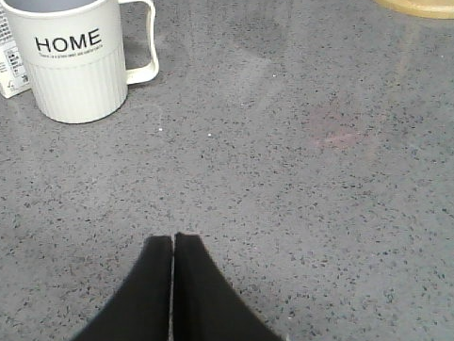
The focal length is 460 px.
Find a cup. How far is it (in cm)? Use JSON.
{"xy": [68, 20], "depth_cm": 31.7}
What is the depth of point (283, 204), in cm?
31.2
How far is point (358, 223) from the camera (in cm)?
29.9
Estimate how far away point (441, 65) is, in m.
0.421
